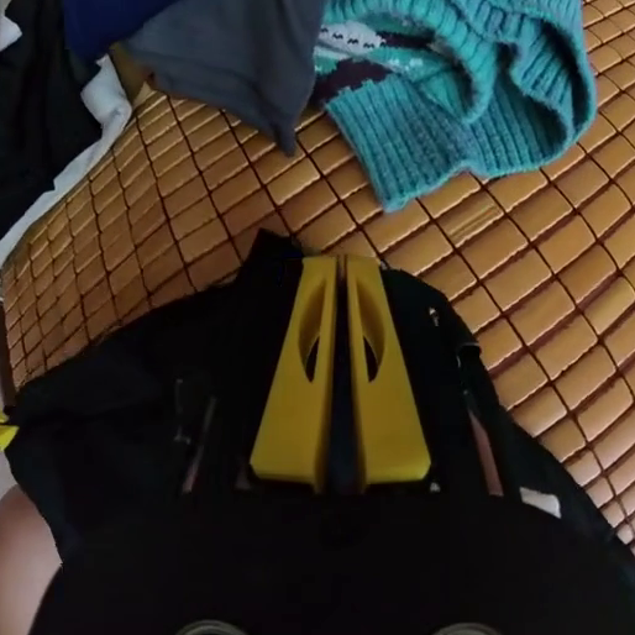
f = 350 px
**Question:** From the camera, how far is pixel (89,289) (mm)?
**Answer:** 296 millimetres.

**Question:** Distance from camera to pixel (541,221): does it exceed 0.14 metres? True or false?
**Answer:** True.

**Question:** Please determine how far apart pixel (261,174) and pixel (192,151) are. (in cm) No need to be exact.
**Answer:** 9 centimetres.

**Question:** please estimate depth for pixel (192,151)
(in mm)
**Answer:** 282 millimetres.

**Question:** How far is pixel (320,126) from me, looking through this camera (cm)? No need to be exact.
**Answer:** 24 centimetres.

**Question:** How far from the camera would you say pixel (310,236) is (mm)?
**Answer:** 236 millimetres.

